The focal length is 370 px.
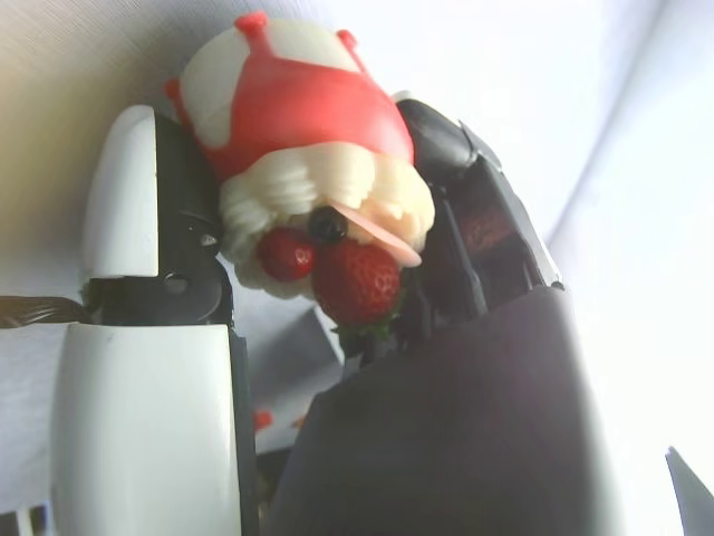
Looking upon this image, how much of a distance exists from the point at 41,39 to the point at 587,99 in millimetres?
270

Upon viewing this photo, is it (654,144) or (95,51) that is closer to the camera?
(95,51)

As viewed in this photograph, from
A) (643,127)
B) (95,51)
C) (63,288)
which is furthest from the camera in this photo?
(643,127)

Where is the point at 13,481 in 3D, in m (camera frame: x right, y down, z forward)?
(-0.286, 0.153, 0.274)

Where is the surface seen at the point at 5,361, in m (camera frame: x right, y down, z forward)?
(-0.169, 0.034, 0.160)

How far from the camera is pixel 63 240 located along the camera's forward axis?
5.48 inches

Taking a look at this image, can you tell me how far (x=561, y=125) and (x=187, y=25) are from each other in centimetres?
22.6

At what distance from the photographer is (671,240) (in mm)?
317

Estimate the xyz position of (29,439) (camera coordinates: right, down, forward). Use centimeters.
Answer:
(-22.8, 10.0, 23.1)

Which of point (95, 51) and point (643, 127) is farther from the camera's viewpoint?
point (643, 127)

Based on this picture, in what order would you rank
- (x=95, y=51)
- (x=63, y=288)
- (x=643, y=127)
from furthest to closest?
1. (x=643, y=127)
2. (x=63, y=288)
3. (x=95, y=51)

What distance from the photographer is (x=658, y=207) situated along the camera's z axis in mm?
302

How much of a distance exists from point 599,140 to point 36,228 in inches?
13.89

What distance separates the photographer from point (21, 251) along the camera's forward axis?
0.134 meters

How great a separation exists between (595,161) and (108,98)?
341 millimetres

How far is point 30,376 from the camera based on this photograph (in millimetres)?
179

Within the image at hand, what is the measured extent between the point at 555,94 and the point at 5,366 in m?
0.317

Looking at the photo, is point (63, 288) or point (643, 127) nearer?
point (63, 288)

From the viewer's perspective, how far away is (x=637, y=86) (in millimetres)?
244

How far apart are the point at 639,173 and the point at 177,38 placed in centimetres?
32.6

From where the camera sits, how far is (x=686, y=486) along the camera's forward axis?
465 mm

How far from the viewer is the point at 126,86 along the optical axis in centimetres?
11.3

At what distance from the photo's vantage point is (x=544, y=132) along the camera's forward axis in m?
0.241
